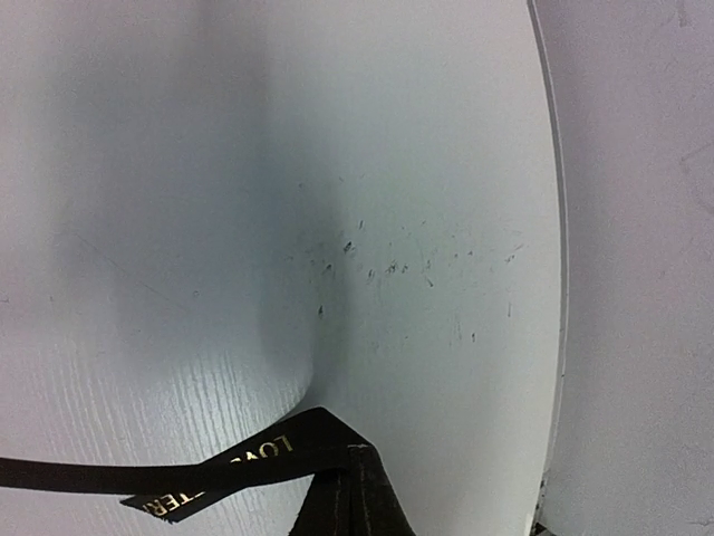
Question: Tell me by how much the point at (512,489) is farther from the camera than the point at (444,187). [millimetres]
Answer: 47 millimeters

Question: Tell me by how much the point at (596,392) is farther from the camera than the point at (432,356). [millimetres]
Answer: 39 millimeters

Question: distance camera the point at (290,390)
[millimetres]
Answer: 181 millimeters

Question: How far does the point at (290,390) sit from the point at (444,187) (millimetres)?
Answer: 132 millimeters

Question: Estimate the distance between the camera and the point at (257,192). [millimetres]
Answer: 168 millimeters

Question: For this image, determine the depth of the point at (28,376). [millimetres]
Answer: 135 millimeters

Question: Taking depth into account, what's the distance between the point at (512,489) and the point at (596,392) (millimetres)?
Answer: 99 millimeters

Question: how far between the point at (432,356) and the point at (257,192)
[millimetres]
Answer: 127 millimeters

